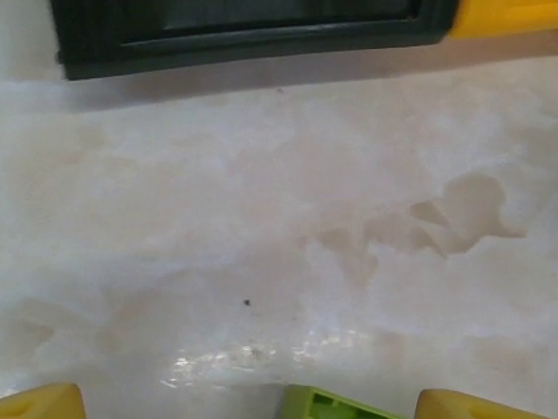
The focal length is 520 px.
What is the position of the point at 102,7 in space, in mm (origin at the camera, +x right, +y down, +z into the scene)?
(-43, -50, 127)

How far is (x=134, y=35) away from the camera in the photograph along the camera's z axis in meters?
0.14

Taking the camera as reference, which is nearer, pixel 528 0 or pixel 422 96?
pixel 528 0

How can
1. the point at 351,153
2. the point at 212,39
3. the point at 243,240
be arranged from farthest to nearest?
1. the point at 351,153
2. the point at 243,240
3. the point at 212,39

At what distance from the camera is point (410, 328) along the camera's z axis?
0.17 metres

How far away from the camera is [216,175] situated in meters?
0.17

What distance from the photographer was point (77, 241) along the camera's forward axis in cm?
14.9

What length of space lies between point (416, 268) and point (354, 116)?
58mm

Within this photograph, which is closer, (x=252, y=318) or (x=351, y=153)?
(x=252, y=318)

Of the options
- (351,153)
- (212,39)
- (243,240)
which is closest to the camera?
(212,39)

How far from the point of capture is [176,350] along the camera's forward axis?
0.15 metres

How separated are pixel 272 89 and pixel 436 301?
9.1cm

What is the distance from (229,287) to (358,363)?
4.7cm

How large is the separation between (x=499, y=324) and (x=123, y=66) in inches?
5.80

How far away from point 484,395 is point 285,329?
0.07m

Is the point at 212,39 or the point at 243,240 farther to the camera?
the point at 243,240

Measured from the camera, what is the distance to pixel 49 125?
156mm

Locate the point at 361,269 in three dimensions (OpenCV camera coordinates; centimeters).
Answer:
(2.7, 2.0, 17.3)

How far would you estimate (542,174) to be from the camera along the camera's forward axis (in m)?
0.21

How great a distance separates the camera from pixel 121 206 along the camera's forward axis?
0.16 metres

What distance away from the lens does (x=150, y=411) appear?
14.2 cm

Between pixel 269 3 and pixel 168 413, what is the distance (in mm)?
118

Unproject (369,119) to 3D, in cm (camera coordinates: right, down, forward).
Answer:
(3.2, -3.2, 19.0)
